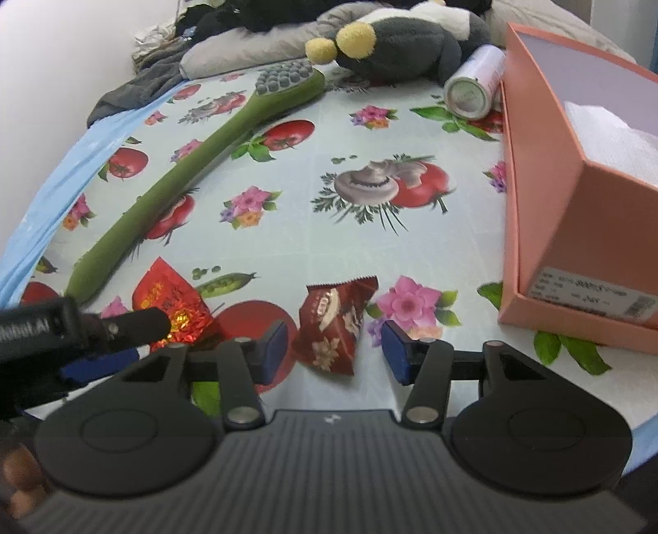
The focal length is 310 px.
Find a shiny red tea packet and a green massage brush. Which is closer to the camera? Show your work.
Shiny red tea packet: pixel (332, 308), depth ≈ 14.1 cm
Green massage brush: pixel (286, 86), depth ≈ 36.2 cm
Comparison: 14.1 < 36.2
Answer: shiny red tea packet
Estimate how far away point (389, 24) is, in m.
0.301
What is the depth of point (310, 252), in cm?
23.2
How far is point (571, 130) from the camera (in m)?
0.088
